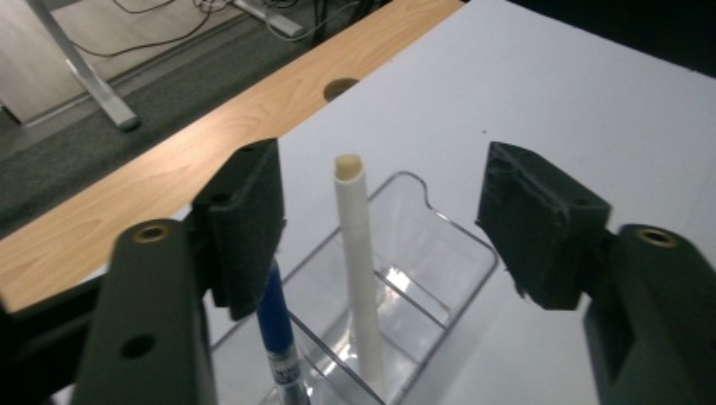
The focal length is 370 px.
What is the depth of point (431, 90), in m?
0.37
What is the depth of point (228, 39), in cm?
154.9
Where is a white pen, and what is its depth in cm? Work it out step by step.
Location: (355, 253)
Opposite edges: (347, 279), (374, 276)
Apparent size = sqrt((374 - 347)**2 + (279 - 276)**2) = 27 px
Real size ~ 1.2 cm
Depth = focal length * real size / apparent size = 370 * 1.2 / 27 = 16.4 cm
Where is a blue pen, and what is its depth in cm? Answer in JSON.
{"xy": [279, 329], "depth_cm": 13.4}
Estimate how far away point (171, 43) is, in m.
1.53
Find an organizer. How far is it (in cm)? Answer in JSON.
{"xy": [439, 253], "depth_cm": 19.8}
